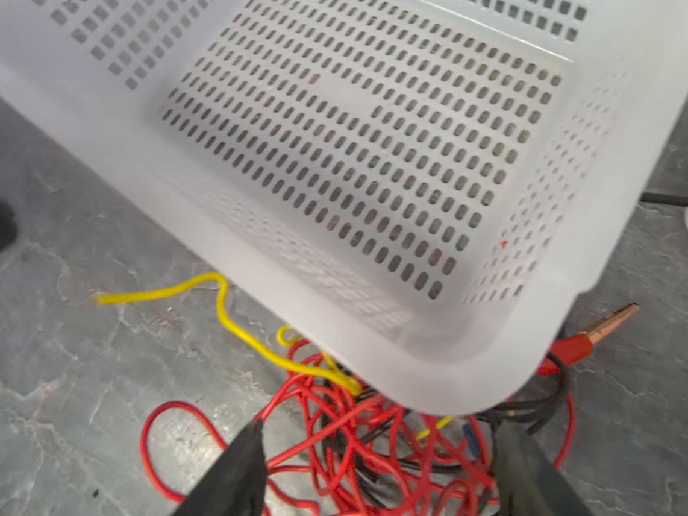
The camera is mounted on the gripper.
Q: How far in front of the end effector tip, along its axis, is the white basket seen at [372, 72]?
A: about 251 mm
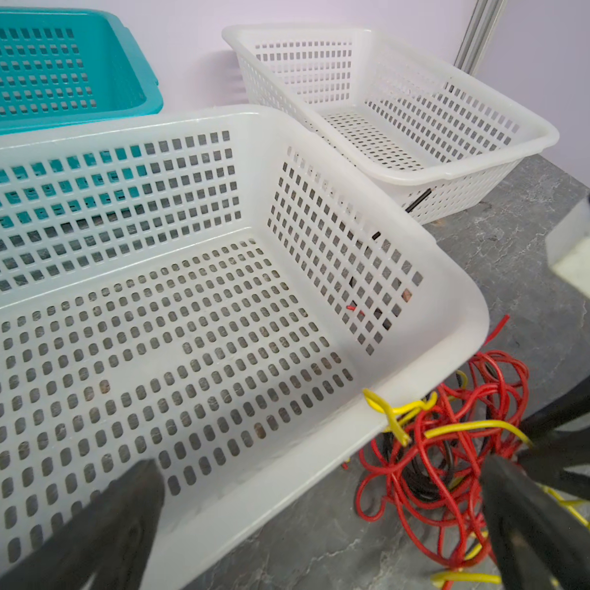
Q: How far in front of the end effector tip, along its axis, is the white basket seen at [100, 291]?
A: about 185 mm
